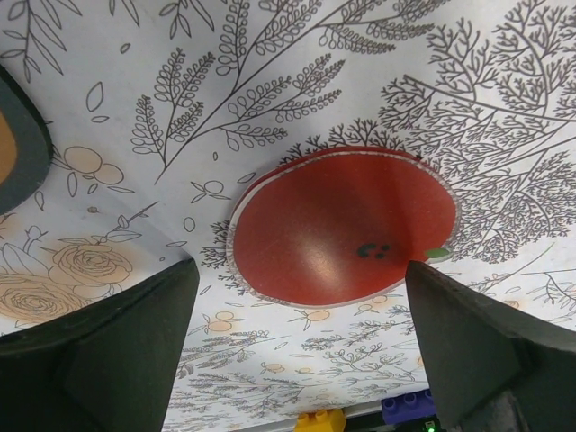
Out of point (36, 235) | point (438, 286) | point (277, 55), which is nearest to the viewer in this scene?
point (277, 55)

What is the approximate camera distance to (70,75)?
93 mm

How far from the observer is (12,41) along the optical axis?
87mm

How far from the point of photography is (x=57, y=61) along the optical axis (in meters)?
0.090

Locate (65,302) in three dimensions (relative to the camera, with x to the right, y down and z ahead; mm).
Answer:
(-94, 37, 167)

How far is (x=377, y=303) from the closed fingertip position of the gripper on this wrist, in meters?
0.052

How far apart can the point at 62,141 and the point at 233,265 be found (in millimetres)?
70

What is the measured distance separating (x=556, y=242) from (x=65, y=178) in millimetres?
177

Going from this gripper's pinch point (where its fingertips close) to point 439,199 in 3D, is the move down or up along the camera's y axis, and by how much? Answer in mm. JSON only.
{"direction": "up", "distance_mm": 26}

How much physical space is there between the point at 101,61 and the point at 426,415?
31.6 cm

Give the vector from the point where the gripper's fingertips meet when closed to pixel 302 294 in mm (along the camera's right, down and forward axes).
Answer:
(2, 14, 18)

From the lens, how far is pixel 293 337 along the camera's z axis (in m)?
0.201

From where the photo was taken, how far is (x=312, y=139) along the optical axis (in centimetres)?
10.8

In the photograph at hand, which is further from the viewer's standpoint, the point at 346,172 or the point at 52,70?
the point at 346,172

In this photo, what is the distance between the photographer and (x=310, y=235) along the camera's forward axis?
5.41 inches

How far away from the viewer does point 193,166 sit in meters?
0.114

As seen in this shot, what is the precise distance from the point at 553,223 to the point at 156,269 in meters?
0.152

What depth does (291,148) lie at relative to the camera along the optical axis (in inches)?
4.35

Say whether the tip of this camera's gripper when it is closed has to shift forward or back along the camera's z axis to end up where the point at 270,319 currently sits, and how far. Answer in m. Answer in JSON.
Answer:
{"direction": "forward", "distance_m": 0.036}

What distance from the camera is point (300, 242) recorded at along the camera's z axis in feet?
0.461

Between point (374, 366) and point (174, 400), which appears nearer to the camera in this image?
point (374, 366)

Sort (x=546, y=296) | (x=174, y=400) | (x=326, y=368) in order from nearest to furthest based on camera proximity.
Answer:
(x=546, y=296) < (x=326, y=368) < (x=174, y=400)

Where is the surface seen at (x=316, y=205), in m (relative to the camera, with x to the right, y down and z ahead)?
(0.009, -0.003, 0.127)

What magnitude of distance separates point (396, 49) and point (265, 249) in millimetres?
81

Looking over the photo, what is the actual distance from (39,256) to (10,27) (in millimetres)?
86

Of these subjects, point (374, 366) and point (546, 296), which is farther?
point (374, 366)

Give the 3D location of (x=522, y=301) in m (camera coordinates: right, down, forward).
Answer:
(0.116, 0.043, 0.184)
